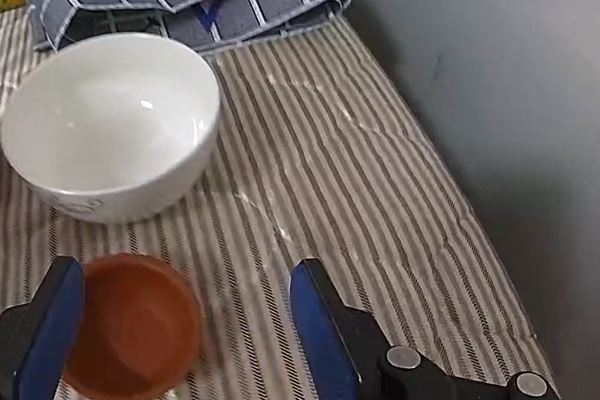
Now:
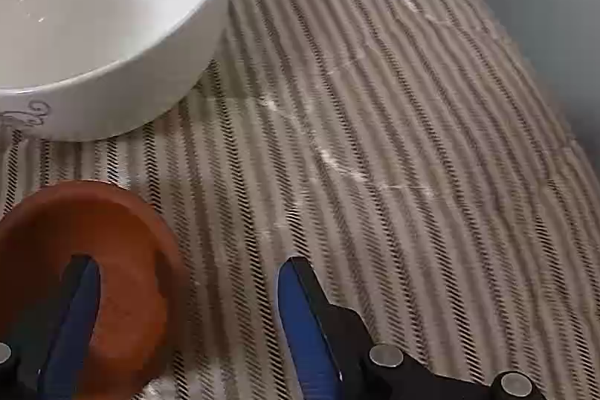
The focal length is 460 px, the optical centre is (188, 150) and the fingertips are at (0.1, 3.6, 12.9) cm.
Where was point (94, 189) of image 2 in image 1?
[126, 259]
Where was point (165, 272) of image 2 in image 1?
[182, 315]
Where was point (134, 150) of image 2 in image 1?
[148, 230]
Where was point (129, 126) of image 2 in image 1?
[147, 213]
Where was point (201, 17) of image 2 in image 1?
[206, 142]
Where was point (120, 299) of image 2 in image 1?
[149, 332]
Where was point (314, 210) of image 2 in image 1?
[276, 270]
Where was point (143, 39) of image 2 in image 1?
[166, 157]
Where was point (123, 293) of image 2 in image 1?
[152, 328]
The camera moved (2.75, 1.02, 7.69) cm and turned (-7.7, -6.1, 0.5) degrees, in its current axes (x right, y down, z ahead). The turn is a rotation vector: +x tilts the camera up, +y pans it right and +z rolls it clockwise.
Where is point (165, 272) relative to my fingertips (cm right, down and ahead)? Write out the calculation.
Same point in image 1: (182, 315)
Lens distortion: small
With the camera's turn undone = (182, 315) rotated by (7.7, 6.1, -0.5) degrees = (232, 248)
Parallax in x = 232 − 165 = 67 px
Pixels from centre = 232 − 188 = 44 px
Depth = (focal length × move right − pixels from centre × move ahead) / parallax = (460 × 2.75 − 44 × 7.69) / 67 = (1265 − 338.36) / 67 = 926.64 / 67 = 13.8 cm
Right of the camera = (x − centre x) × depth / focal length = (165 − 188) × 13.8 / 460 = -0.7 cm
Down from the camera = (y − centre y) × depth / focal length = (272 − 150) × 13.8 / 460 = 3.7 cm
From the fingertips = (right, down, depth) − fingertips = (-0.7, 3.7, 13.8) − (0.1, 3.6, 12.9) = (-0.8, 0.1, 0.9) cm
If I closed now, would that point be between the fingertips? maybe
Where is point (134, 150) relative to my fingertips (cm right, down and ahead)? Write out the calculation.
Same point in image 1: (148, 230)
Lens distortion: small
With the camera's turn undone = (148, 230) rotated by (7.7, 6.1, -0.5) degrees = (198, 167)
Parallax in x = 198 − 134 = 64 px
Pixels from centre = 198 − 188 = 10 px
Depth = (focal length × move right − pixels from centre × move ahead) / parallax = (460 × 2.75 − 10 × 7.69) / 64 = (1265 − 76.9) / 64 = 1188.1 / 64 = 18.6 cm
Right of the camera = (x − centre x) × depth / focal length = (134 − 188) × 18.6 / 460 = -2.2 cm
Down from the camera = (y − centre y) × depth / focal length = (150 − 150) × 18.6 / 460 = 0.0 cm
From the fingertips = (right, down, depth) − fingertips = (-2.2, 0.0, 18.6) − (0.1, 3.6, 12.9) = (-2.3, -3.6, 5.7) cm
If I closed now, would that point be between the fingertips? no
